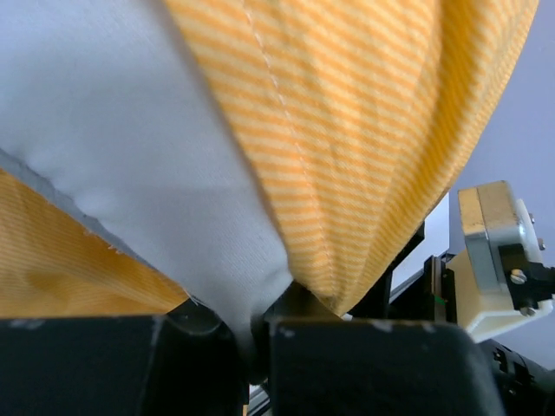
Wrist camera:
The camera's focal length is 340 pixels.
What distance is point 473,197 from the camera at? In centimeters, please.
around 16.7 centimeters
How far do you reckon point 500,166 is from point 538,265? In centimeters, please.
around 54.4 centimeters
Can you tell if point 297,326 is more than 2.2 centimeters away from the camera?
yes
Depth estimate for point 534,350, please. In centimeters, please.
around 63.1 centimeters
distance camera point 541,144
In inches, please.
around 21.6 inches
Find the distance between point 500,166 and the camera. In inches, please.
around 23.7 inches
